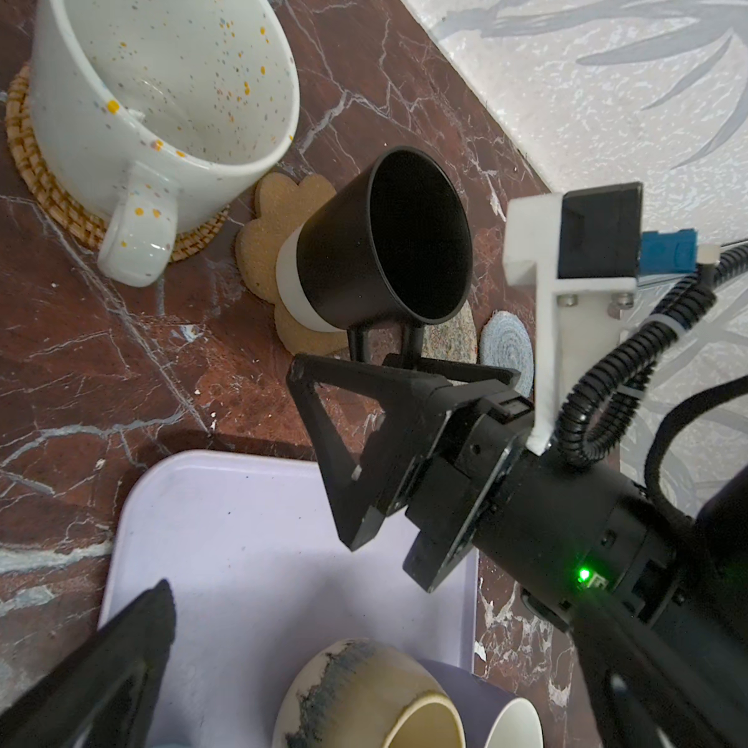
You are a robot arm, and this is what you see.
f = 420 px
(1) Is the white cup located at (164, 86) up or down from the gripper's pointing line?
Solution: up
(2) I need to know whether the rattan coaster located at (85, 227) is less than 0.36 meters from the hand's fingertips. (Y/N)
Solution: Y
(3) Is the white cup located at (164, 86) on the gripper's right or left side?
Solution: left
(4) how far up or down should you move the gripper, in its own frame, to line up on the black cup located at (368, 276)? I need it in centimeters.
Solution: 3 centimeters up
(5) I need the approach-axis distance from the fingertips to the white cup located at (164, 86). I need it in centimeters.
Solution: 21 centimeters
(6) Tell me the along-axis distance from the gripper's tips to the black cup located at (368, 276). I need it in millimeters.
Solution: 147 millimeters
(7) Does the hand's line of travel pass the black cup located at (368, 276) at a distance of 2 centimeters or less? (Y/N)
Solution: N
